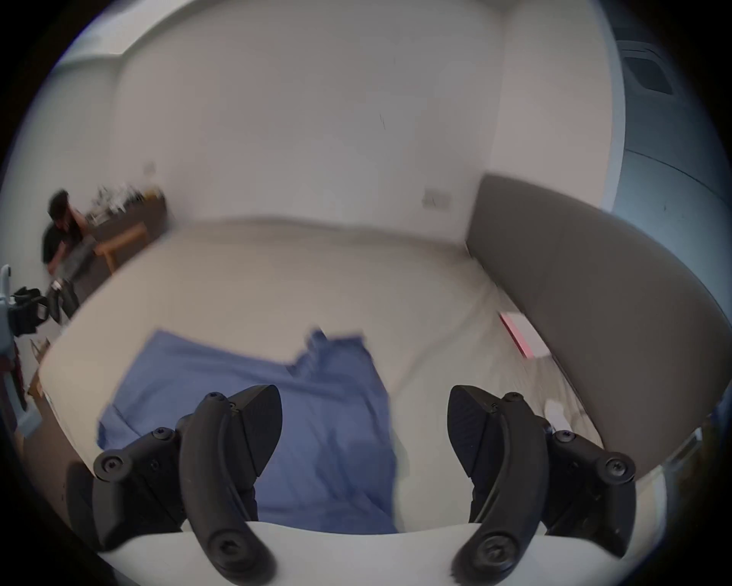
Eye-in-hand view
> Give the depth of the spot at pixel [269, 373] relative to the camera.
It's roughly 17.5 in from the lens.
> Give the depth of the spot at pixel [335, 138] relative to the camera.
It's roughly 39.4 in from the lens.
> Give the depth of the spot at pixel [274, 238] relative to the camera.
It's roughly 41.4 in from the lens.
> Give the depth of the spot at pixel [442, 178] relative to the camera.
It's roughly 44.3 in from the lens.
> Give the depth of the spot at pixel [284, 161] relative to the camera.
It's roughly 41.8 in from the lens.
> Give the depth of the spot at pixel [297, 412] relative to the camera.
It's roughly 15.0 in from the lens.
